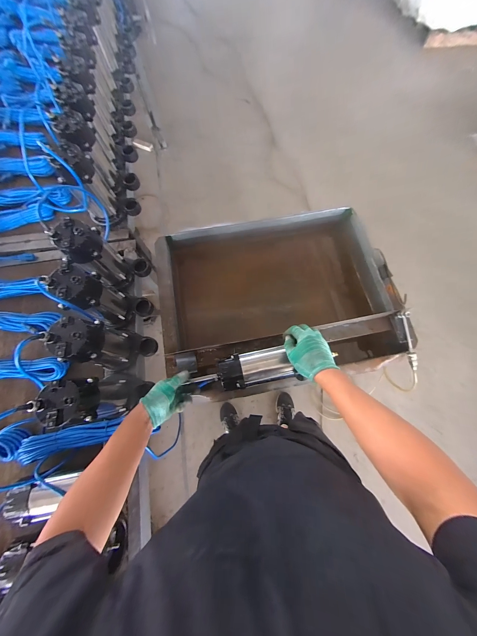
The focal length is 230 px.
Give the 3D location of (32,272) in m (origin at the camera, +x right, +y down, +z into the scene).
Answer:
(-0.751, -0.167, 0.821)

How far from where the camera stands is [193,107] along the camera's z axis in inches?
79.12

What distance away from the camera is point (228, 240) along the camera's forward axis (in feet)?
2.668

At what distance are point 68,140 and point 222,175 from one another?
1227 millimetres

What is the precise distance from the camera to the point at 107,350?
58.6 centimetres

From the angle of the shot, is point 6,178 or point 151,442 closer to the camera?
point 6,178

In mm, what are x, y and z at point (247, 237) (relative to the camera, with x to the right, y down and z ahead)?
(33, -288, 807)

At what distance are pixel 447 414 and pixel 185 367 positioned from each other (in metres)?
1.495

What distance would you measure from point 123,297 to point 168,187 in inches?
51.54

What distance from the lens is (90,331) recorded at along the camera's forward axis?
484 millimetres

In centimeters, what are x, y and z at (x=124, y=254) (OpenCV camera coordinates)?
(-38.4, -21.4, 75.6)

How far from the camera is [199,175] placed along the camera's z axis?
1662 millimetres

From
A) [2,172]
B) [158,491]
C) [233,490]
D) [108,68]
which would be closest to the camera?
[233,490]

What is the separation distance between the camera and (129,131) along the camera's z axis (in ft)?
2.929

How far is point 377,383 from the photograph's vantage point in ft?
4.398

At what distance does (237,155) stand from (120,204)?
1.173 m

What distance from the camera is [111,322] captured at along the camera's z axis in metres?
0.650

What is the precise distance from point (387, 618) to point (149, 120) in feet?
7.726

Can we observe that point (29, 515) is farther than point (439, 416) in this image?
No

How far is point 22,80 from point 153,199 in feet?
2.471

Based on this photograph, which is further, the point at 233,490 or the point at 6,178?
the point at 6,178

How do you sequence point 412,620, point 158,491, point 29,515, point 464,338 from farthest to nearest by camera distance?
point 464,338
point 158,491
point 29,515
point 412,620

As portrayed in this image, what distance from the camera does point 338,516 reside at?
23.2 centimetres
